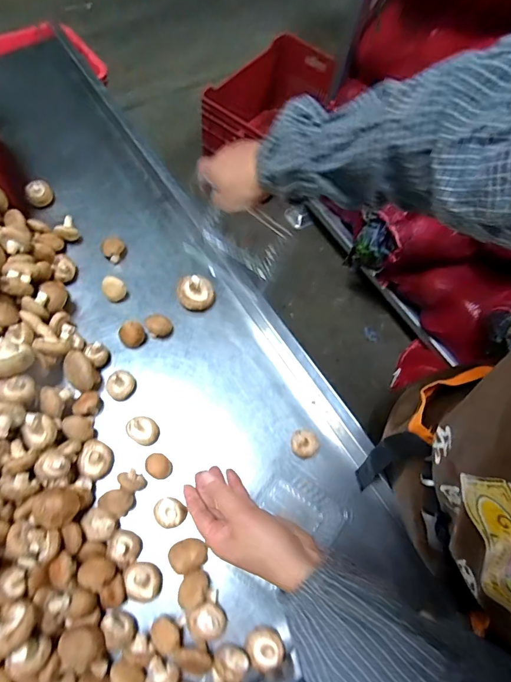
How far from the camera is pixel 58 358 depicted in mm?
558

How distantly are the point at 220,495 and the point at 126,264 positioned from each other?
521mm

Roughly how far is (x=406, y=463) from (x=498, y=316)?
81.0 cm

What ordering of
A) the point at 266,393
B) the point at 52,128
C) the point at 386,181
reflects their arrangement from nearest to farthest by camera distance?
the point at 386,181, the point at 266,393, the point at 52,128

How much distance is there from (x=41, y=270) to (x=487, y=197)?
23.78 inches

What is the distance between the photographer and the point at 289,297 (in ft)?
5.37

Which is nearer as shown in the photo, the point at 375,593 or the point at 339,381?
the point at 375,593

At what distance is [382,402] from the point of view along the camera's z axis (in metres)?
1.48

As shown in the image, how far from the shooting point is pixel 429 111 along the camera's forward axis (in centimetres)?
37.2

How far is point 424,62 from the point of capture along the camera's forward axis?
4.202ft

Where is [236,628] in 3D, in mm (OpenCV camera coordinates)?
(-26, 395, 454)

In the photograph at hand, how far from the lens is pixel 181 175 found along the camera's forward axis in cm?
210.0

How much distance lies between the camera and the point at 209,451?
60.6 cm

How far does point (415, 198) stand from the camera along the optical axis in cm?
43.0

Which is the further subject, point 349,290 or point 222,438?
point 349,290

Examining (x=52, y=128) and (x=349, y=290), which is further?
(x=349, y=290)

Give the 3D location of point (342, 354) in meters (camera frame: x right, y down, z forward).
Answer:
(0.335, 0.071, 1.522)

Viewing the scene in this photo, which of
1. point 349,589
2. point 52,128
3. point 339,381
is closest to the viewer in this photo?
point 349,589

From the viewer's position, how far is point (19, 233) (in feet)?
1.95

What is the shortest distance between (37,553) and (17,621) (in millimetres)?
72

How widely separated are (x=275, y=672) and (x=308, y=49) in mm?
2250

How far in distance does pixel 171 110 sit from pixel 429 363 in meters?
1.90

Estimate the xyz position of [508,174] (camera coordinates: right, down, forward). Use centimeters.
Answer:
(16.5, -10.5, 28.8)
